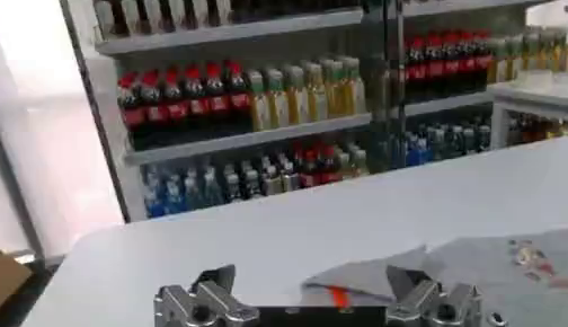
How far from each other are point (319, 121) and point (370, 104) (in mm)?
203

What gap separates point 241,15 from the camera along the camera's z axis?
1.28 m

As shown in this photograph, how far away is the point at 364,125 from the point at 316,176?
280 mm

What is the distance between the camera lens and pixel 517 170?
1.897 feet

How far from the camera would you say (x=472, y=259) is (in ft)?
1.16

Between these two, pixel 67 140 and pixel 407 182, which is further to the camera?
pixel 67 140

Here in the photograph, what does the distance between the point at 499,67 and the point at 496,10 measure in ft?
1.53

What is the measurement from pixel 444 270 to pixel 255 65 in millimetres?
1377

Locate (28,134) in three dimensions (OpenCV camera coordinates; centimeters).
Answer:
(-118.4, -13.2, 173.9)

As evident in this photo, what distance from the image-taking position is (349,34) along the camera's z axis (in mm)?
1464

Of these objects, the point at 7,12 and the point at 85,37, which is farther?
the point at 7,12

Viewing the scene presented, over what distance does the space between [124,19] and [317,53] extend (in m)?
0.80

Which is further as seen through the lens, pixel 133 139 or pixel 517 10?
pixel 517 10

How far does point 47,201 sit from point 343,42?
160.9cm

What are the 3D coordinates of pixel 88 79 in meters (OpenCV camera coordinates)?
(-0.562, -0.241, 1.086)

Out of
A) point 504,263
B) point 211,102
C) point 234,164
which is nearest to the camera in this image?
point 504,263

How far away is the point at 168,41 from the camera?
3.957 feet

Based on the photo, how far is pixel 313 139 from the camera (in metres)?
1.55

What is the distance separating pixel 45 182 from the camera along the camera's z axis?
71.22 inches

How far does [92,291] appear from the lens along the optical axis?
41.2 centimetres

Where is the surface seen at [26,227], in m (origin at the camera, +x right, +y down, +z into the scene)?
(-1.270, 0.315, 1.826)

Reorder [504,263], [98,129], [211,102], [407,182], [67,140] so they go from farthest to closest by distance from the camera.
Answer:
[67,140] → [211,102] → [98,129] → [407,182] → [504,263]

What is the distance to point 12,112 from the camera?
1.70m
